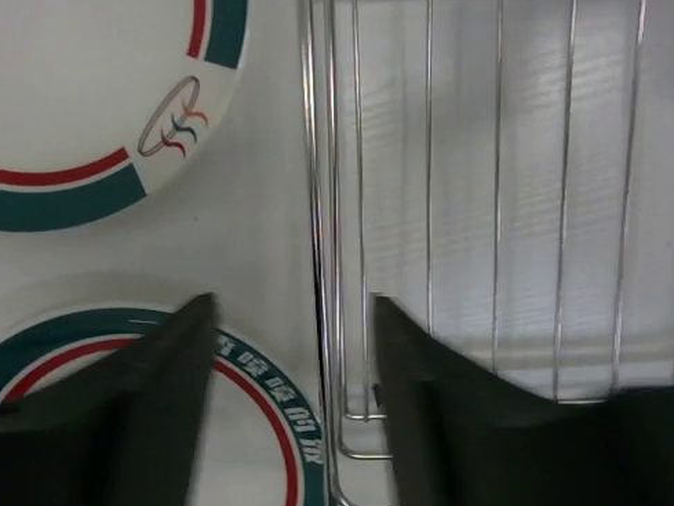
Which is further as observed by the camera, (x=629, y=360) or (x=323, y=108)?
(x=629, y=360)

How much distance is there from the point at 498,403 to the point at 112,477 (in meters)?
0.05

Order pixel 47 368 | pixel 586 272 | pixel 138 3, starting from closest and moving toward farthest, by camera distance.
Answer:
pixel 138 3
pixel 47 368
pixel 586 272

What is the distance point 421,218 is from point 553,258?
0.07 meters

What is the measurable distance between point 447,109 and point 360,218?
0.06m

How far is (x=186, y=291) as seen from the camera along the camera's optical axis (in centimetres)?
25.7

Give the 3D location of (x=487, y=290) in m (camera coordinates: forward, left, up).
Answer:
(0.270, -0.074, -0.018)

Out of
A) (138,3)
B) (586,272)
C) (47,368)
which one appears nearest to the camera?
(138,3)

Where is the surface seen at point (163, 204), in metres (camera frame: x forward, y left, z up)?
(0.248, 0.081, 0.022)

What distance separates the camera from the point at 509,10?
244 mm

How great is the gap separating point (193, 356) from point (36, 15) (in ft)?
0.63

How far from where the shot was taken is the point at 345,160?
0.25m

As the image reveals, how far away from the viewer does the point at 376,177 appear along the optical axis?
25.4 cm

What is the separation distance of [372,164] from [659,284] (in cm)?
15.9

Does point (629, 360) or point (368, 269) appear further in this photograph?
point (629, 360)

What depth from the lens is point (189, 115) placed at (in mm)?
236

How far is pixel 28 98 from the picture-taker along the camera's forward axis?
0.758 ft

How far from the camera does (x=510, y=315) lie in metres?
0.27

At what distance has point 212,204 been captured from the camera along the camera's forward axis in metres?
0.25

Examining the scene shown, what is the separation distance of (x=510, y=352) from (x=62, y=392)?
0.24 meters

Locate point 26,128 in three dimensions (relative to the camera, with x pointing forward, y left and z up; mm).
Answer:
(233, 139, 55)

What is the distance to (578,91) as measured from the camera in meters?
0.25

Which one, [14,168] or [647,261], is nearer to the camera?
[14,168]
